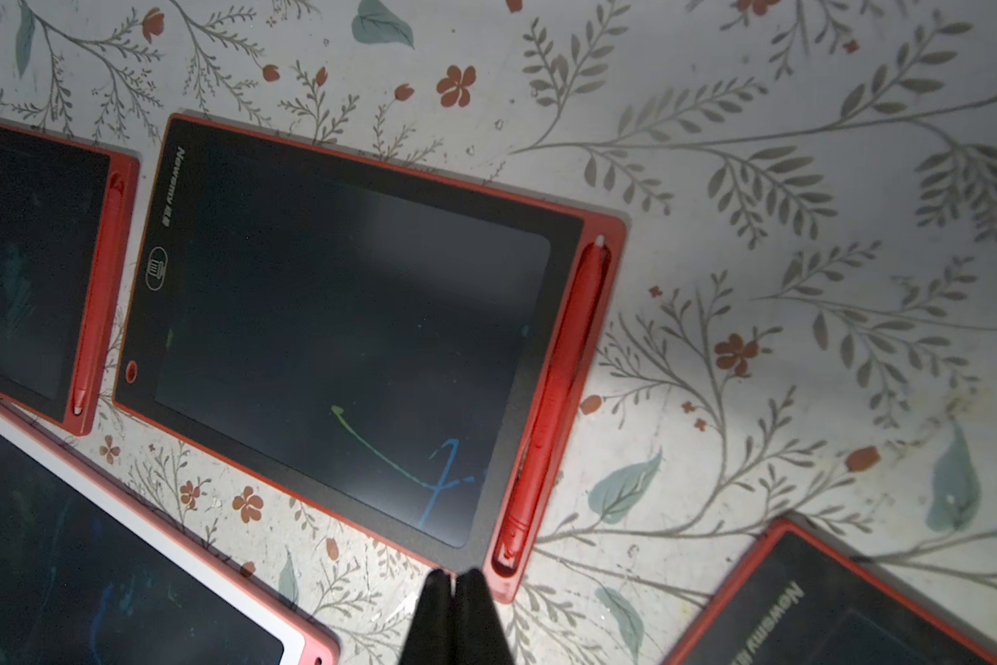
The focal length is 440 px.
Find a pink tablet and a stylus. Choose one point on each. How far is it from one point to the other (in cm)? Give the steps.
Pink tablet: pixel (83, 631), depth: about 23.7 cm
Stylus: pixel (587, 283), depth: about 16.3 cm
Gap in the image plane: about 29.8 cm
Depth gap = 23.7 - 16.3 = 7.4 cm
Distance = sqrt(gap in the image plane^2 + depth gap^2) = sqrt(29.8^2 + 7.4^2) = 30.7 cm
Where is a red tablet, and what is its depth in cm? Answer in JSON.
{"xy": [0, 207], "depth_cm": 25.5}
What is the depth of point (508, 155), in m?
0.175
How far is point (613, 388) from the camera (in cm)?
16.4
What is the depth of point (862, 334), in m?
0.142
